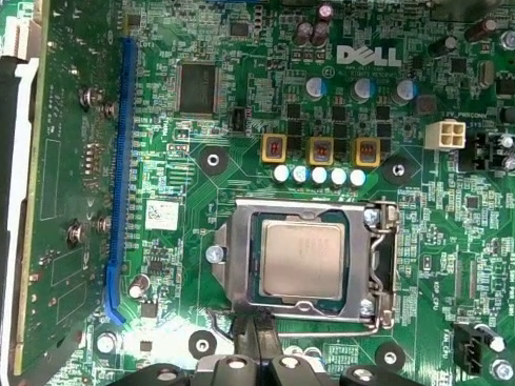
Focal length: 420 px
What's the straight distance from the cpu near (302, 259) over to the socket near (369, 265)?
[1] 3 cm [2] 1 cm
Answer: 1
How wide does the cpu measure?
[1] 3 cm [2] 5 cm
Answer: 1
